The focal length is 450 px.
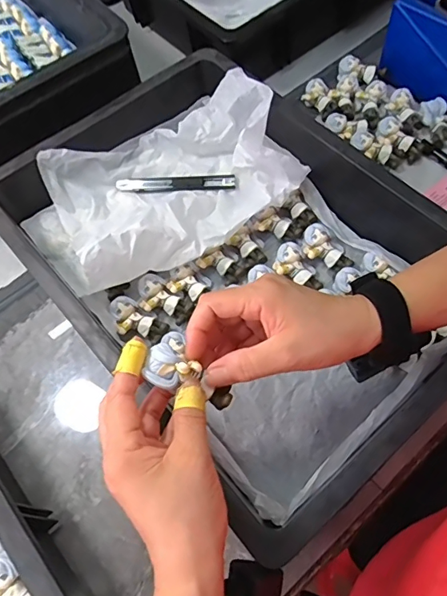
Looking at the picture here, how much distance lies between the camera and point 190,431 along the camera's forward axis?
0.265 meters

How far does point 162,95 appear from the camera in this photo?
0.518 meters

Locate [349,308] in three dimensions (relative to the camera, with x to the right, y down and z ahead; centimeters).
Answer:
(8.5, 0.7, 29.9)

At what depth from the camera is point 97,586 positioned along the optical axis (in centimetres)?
35.9

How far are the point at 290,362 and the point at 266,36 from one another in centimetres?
46.5

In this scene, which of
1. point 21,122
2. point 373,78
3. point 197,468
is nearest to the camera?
point 197,468

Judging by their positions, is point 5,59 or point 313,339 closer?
point 313,339

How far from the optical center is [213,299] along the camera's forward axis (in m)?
0.297

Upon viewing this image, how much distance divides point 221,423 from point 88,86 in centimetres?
40.0

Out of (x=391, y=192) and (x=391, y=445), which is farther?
(x=391, y=192)

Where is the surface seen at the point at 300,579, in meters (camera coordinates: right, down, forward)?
(0.063, 0.230, 0.350)

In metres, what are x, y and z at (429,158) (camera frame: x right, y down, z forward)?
(0.234, -0.157, 0.506)

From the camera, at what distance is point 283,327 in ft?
0.938

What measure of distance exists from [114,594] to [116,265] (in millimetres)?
277

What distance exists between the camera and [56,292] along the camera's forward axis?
39.4cm

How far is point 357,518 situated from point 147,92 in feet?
1.549

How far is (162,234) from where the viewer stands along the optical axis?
0.437m

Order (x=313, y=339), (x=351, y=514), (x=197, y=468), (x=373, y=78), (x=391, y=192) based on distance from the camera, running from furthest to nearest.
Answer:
(x=373, y=78) → (x=391, y=192) → (x=351, y=514) → (x=313, y=339) → (x=197, y=468)

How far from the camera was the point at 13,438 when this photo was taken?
16.81 inches

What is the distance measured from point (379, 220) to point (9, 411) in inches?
16.28

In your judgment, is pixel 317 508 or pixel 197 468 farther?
pixel 317 508

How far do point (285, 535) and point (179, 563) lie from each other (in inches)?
3.33

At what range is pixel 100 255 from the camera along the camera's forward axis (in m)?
0.411
